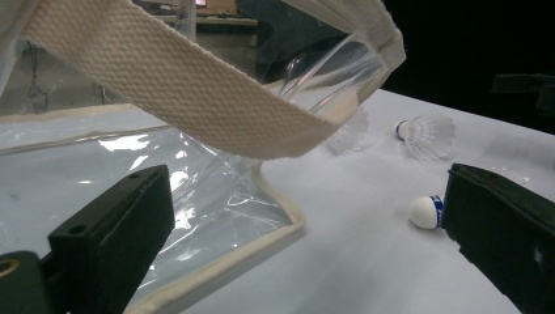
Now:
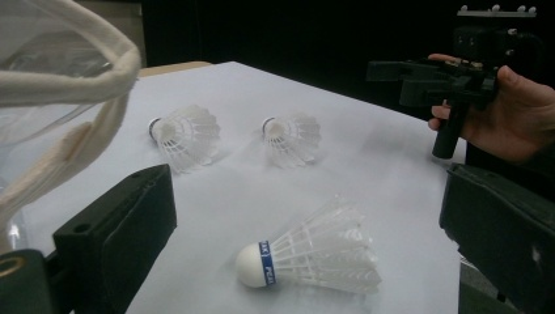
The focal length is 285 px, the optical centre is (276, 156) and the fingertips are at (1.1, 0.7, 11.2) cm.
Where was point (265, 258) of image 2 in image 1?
[437, 202]
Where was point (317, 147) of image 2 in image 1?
[451, 145]
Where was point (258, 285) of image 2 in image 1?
[428, 227]
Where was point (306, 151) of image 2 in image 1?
[439, 148]
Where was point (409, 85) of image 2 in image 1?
[548, 89]
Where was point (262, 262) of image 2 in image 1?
[435, 205]
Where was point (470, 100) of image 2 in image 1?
out of view
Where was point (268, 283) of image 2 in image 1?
[438, 225]
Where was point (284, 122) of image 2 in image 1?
[417, 123]
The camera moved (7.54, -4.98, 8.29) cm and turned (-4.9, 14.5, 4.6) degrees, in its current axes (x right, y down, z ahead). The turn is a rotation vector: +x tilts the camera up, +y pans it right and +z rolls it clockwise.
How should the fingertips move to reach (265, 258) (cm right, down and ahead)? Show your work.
Same point in image 1: (437, 202)
Lens distortion: small
Without the rotation = (437, 202) rotated by (4.9, -14.5, -4.6) degrees = (353, 165)
Parallax in y = 165 - 258 = -93 px
Pixels from centre = 165 - 156 = 9 px
Depth = (focal length · move down - pixels from centre · move ahead) / parallax = (285 · (-4.98) - 9 · 8.29) / (-93) = (-1419.3 - 74.61) / (-93) = -1493.91 / (-93) = 16.1 cm
Right of the camera = (x - centre x) · depth / focal length = (265 - 276) · 16.1 / 285 = -0.6 cm
Down from the camera = (y - centre y) · depth / focal length = (258 - 156) · 16.1 / 285 = 5.8 cm
Offset = (right, down, depth) - fingertips = (-0.6, 5.8, 16.1) - (1.1, 0.7, 11.2) = (-1.7, 5.1, 4.9) cm
Between the fingers? no
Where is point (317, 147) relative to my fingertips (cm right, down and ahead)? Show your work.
Same point in image 1: (451, 145)
Lens distortion: small
Without the rotation = (451, 145) rotated by (4.9, -14.5, -4.6) degrees = (362, 113)
Parallax in x = 362 - 317 = 45 px
Pixels from centre = 362 - 276 = 86 px
Depth = (focal length · move right - pixels from centre · move ahead) / parallax = (285 · 7.54 - 86 · 8.29) / 45 = (2148.9 - 712.94) / 45 = 1435.96 / 45 = 31.9 cm
Right of the camera = (x - centre x) · depth / focal length = (317 - 276) · 31.9 / 285 = 4.6 cm
Down from the camera = (y - centre y) · depth / focal length = (147 - 156) · 31.9 / 285 = -1.0 cm
Offset = (right, down, depth) - fingertips = (4.6, -1.0, 31.9) - (1.1, 0.7, 11.2) = (3.5, -1.7, 20.7) cm
Between the fingers? no
